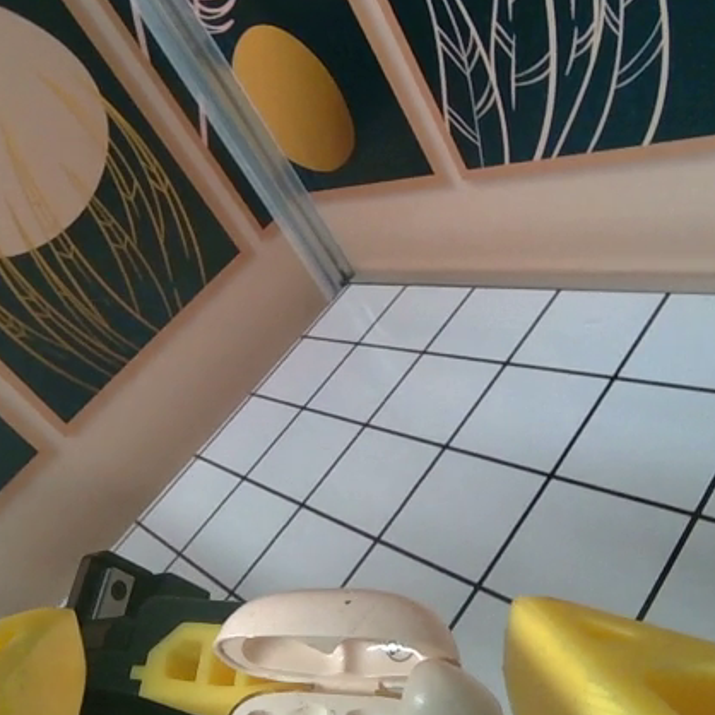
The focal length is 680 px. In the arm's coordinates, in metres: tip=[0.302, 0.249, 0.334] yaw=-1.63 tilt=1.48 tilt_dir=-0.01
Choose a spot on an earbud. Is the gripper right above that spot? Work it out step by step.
Earbud: pixel (449, 709)
Going straight down, the gripper lands: below the image
Offset right in the image ≈ 0.010 m
Offset up in the image ≈ 0.006 m
Image right, in the arm's axes = (cos(yaw), sin(yaw)) = (cos(-1.63), sin(-1.63)) = (-0.059, -0.998)
Image up, in the arm's axes = (-sin(yaw), cos(yaw)) = (0.998, -0.059)
Move = offset right × image right + offset up × image up = 0.010 × (-0.059, -0.998) + 0.006 × (0.998, -0.059) = (0.005, -0.010) m
Goal = tip + move = (0.302, 0.249) + (0.005, -0.010) = (0.307, 0.239) m
Length of the move = √(0.005² + (-0.010)²) = 0.011 m
Lined up (within 0.02 m)? 0.011 < 0.02, so yes
